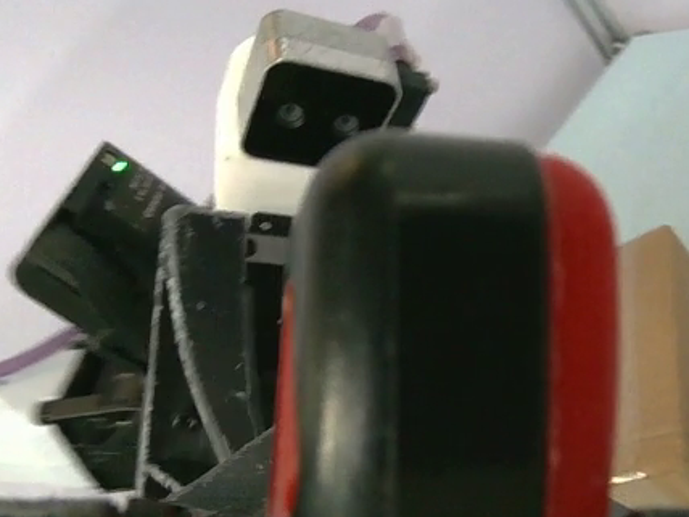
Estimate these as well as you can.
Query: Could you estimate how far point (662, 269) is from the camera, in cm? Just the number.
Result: 40.6
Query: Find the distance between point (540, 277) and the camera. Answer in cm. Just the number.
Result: 4.9
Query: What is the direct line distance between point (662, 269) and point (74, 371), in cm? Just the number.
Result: 33.2
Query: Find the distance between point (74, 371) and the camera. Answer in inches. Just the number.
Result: 13.3
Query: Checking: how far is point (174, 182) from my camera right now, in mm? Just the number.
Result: 742
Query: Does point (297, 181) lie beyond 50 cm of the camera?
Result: No.
